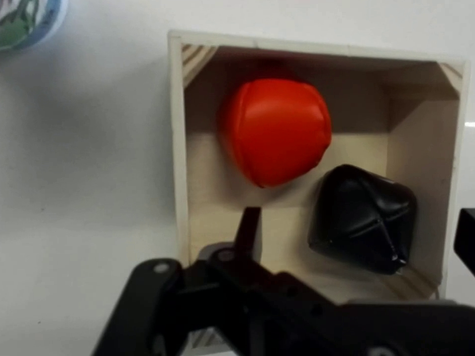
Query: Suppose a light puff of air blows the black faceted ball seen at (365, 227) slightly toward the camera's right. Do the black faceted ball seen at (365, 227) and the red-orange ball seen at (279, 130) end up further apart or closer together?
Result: further apart
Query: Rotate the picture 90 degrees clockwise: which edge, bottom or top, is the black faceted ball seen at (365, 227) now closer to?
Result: bottom
